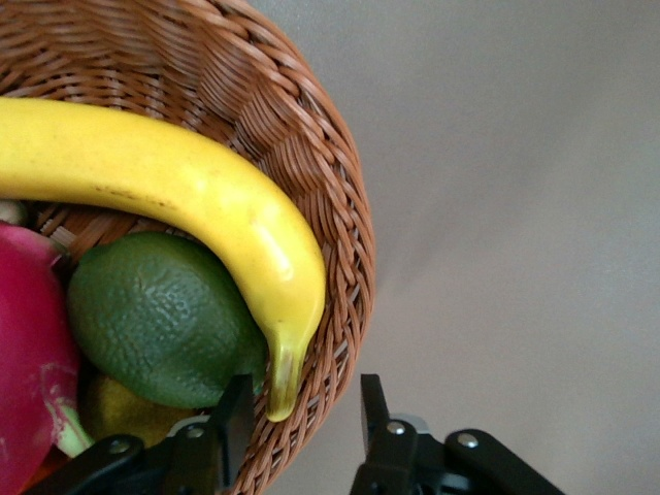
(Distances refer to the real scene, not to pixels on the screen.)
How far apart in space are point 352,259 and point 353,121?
0.293ft

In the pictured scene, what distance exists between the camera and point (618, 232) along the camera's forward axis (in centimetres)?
25.9

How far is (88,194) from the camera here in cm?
13.8

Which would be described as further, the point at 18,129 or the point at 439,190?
the point at 439,190

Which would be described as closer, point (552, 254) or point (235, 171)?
point (235, 171)

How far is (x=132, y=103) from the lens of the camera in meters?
0.173

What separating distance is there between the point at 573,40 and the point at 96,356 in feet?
0.933

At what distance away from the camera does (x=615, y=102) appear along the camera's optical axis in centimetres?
23.9

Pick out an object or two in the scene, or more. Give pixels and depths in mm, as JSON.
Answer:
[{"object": "green fruit", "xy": [155, 320], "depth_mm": 134}, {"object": "pink dragon fruit", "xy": [26, 361], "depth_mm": 122}, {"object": "yellow banana", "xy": [176, 176], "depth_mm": 136}]

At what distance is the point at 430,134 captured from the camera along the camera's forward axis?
22.2 centimetres

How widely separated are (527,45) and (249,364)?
22.3 centimetres

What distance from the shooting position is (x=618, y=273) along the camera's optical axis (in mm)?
265

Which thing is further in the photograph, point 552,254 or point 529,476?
point 552,254

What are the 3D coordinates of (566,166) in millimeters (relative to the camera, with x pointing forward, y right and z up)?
(242, 143, 50)

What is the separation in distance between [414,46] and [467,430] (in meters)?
0.188

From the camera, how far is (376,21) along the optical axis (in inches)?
8.07

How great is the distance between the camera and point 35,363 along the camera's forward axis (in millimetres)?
125

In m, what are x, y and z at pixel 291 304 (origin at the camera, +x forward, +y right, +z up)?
(0.145, -0.015, -0.020)
